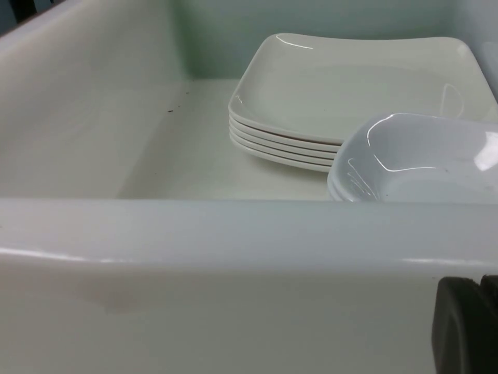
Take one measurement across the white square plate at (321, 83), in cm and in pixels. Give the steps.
Actual size ≈ 23.4 cm
Edge pixels: (237, 87), (491, 93)
Size in pixels = √((491 − 237)² + (93 − 87)²) = 254 px
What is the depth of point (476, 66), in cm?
46.5
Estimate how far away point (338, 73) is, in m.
0.515
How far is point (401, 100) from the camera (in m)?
0.465
